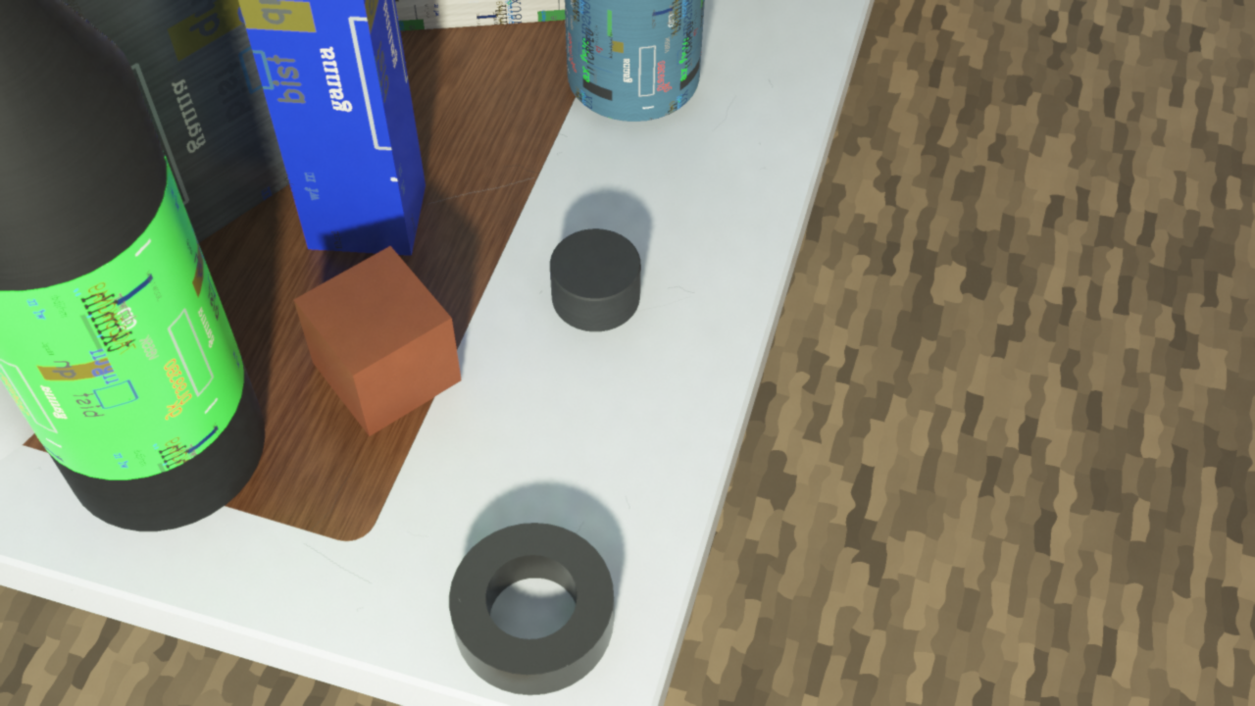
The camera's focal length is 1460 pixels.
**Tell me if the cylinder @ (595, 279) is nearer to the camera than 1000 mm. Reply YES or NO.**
YES.

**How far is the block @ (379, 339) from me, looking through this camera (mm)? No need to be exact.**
543 mm.

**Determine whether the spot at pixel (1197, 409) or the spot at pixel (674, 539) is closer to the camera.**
The spot at pixel (674, 539).

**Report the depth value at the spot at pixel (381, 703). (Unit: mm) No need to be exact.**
1281 mm.

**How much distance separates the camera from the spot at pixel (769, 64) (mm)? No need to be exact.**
686 mm.

